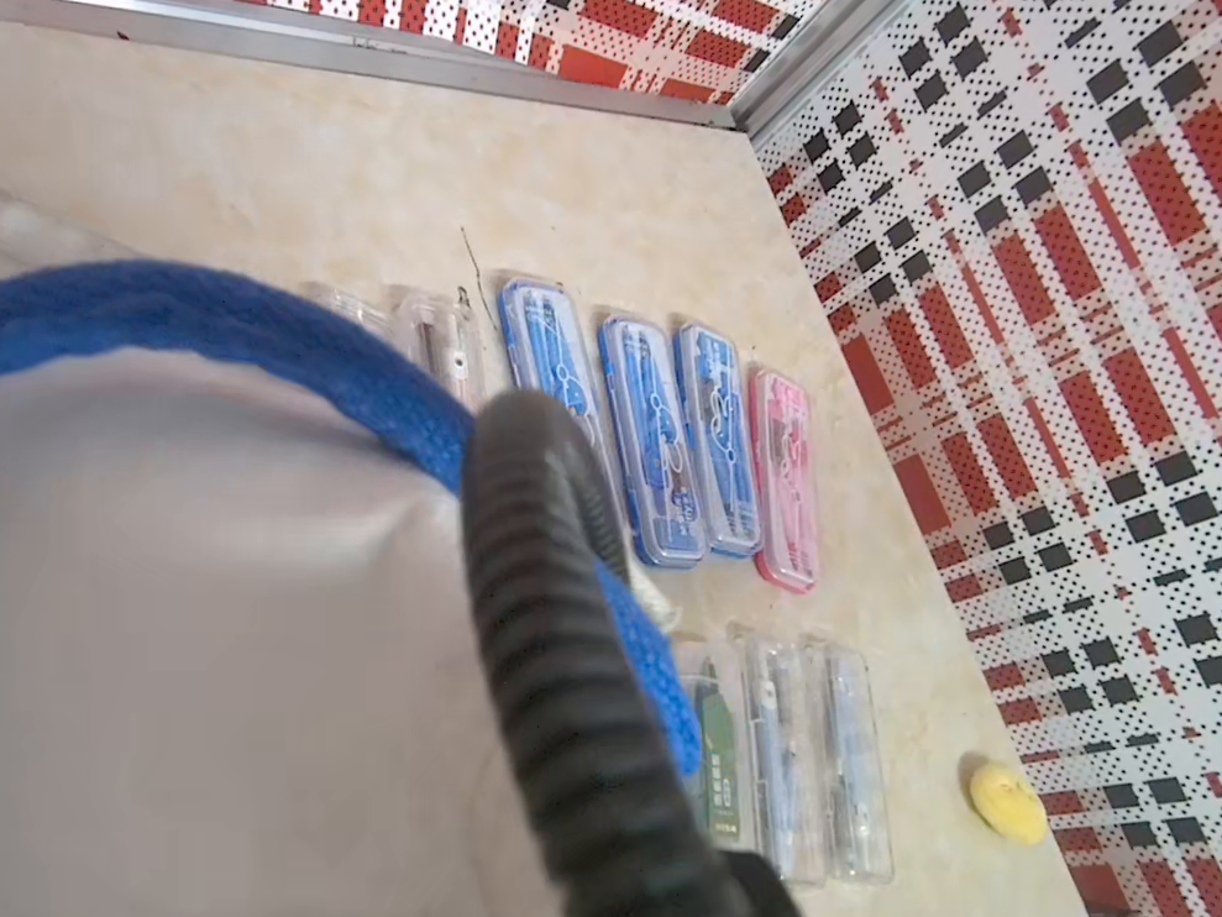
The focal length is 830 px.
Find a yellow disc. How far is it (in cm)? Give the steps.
Position in the image: (1006, 803)
Edges: (978, 768), (1038, 841)
Apparent span = sqrt((1038 - 978)^2 + (841 - 768)^2) = 94 px
True span: about 6.7 cm
Distance from the camera = focal length * true span / apparent span = 830 * 6.7 / 94 = 59.2 cm
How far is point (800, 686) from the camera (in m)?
0.540
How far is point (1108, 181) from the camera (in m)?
0.616
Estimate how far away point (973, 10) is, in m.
0.658
